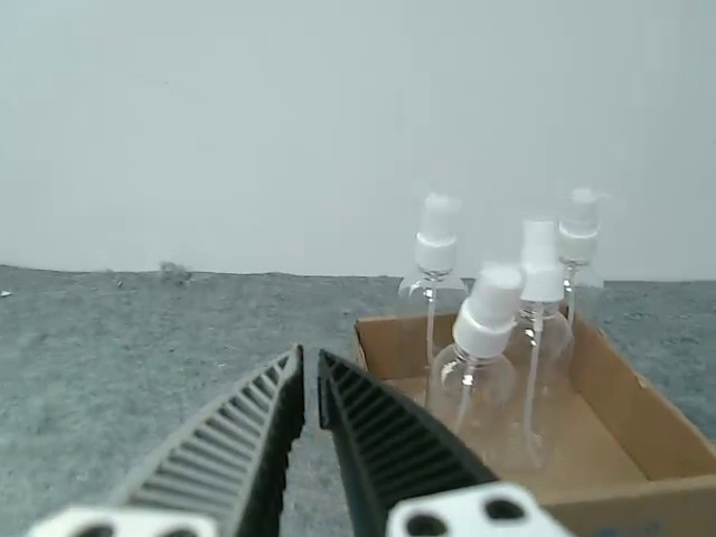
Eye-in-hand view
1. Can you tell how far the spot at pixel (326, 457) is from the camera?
33.7 centimetres
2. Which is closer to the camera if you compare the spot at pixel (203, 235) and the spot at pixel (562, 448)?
the spot at pixel (562, 448)
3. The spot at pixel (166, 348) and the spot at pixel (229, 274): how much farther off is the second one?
12.6 centimetres
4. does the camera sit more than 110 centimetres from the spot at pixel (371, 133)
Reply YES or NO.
NO
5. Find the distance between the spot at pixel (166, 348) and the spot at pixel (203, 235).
17.9 centimetres
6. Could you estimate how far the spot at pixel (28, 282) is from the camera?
55.6 centimetres
